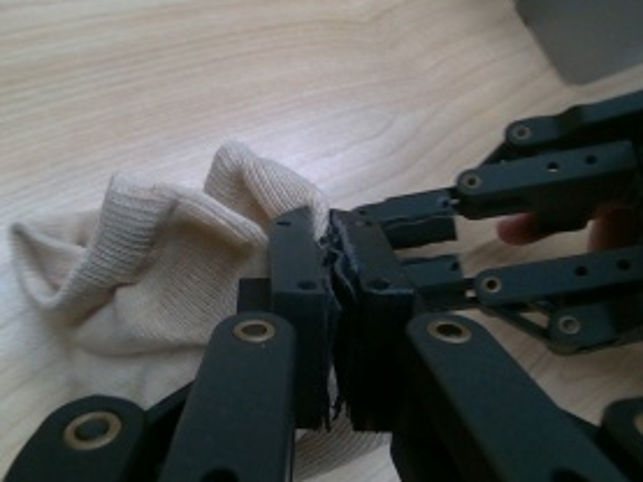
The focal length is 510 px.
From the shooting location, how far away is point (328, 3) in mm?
230

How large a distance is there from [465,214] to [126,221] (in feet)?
0.379

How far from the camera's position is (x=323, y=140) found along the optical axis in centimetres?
20.5

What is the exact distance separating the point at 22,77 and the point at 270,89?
3.55 inches

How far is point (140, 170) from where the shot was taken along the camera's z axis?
0.168m

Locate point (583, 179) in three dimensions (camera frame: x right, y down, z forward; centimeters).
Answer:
(7.8, -1.8, 16.0)

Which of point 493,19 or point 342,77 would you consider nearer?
point 342,77

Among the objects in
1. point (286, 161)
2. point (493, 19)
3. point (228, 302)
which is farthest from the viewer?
point (493, 19)

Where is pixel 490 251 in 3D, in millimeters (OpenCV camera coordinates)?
(72, 5, 225)

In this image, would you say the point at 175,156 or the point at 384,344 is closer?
the point at 384,344

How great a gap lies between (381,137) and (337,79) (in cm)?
3.1

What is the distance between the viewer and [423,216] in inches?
6.63

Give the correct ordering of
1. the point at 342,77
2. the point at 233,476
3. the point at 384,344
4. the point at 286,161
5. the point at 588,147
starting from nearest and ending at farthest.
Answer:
the point at 233,476 → the point at 384,344 → the point at 588,147 → the point at 286,161 → the point at 342,77

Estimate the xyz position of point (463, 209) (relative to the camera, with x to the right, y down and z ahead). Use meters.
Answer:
(0.046, -0.010, 0.172)

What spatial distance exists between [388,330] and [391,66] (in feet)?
0.597

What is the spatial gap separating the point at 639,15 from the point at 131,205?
0.837ft

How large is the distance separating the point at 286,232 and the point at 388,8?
187 mm

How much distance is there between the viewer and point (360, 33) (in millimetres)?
232

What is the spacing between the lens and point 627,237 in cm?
17.8

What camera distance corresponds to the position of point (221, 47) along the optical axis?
197 millimetres

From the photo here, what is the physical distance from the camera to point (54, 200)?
15.3cm

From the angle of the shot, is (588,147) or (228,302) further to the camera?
(588,147)

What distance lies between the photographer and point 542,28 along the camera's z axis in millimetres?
281
